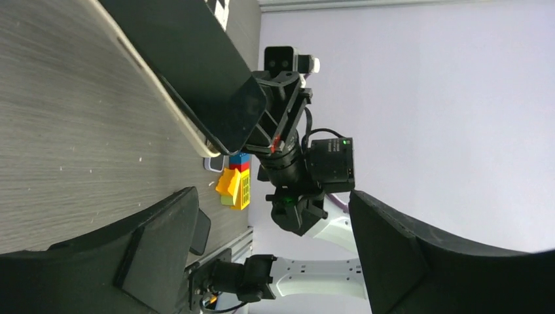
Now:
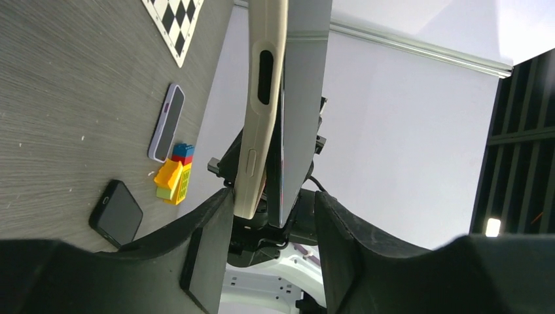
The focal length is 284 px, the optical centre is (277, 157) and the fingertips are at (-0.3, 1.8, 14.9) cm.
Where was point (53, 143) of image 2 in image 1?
[117, 166]
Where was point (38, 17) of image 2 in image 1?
[83, 67]
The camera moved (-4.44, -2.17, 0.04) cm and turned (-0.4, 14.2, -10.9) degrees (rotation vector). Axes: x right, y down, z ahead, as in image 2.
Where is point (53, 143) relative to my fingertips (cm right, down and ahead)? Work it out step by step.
Match in image 1: (117, 166)
Lens distortion: small
With the camera's turn undone = (117, 166) rotated by (0.4, -14.2, 10.9) degrees = (9, 121)
Shift in x = 9 − 53 = -44 px
Pixels from centre = 9 − 277 = -268 px
Depth = (focal length × move right − pixels from centre × move ahead) ÷ shift = (284 × (-4.44) − (-268) × 0.04) ÷ (-44) = (-1260.96 − (-10.72)) ÷ (-44) = -1250.24 ÷ (-44) = 28.4 cm
Right of the camera ≈ -22.7 cm
Down from the camera ≈ -1.4 cm
From the fingertips = (right, down, depth) − fingertips = (-22.7, -1.4, 28.4) − (-0.3, 1.8, 14.9) = (-22.4, -3.2, 13.5) cm
Between the fingers? no
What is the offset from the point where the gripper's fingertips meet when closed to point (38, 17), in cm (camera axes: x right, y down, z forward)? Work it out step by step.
Match in image 1: (83, 67)
Lens distortion: small
With the camera's turn undone = (83, 67) rotated by (0.4, -14.2, 10.9) degrees = (-16, -8)
Shift in x = -16 − 38 = -54 px
Pixels from centre = -16 − 277 = -293 px
Depth = (focal length × move right − pixels from centre × move ahead) ÷ shift = (284 × (-4.44) − (-293) × 0.04) ÷ (-54) = (-1260.96 − (-11.72)) ÷ (-54) = -1249.24 ÷ (-54) = 23.1 cm
Right of the camera ≈ -19.7 cm
Down from the camera ≈ -11.6 cm
From the fingertips = (right, down, depth) − fingertips = (-19.7, -11.6, 23.1) − (-0.3, 1.8, 14.9) = (-19.4, -13.4, 8.2) cm
Between the fingers? no
